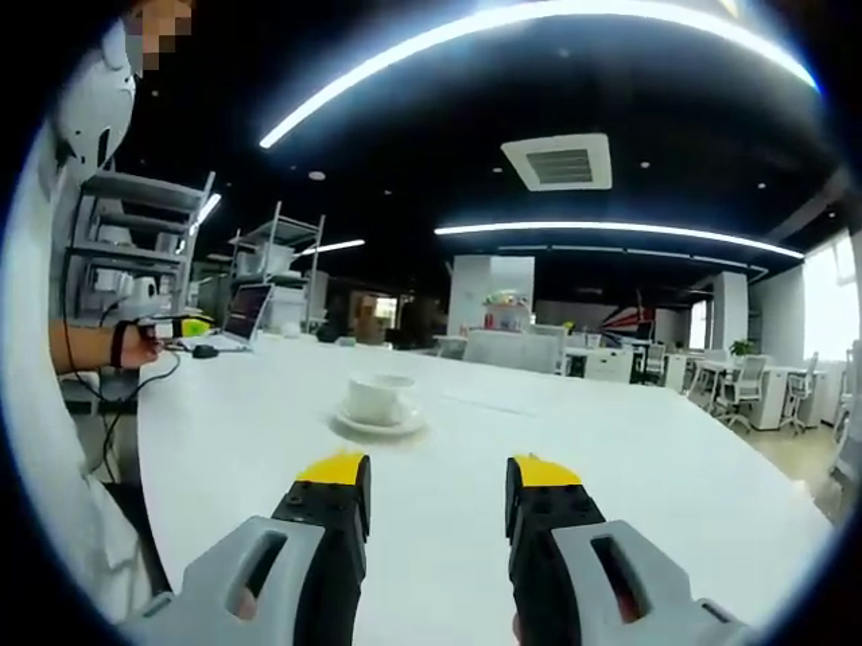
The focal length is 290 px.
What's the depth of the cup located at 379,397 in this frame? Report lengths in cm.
Approximately 38.1cm.

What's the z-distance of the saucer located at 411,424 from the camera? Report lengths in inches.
16.5in, roughly.

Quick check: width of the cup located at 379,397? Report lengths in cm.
The cup located at 379,397: about 10.1cm.

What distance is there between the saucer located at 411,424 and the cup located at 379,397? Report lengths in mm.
They're about 77mm apart.

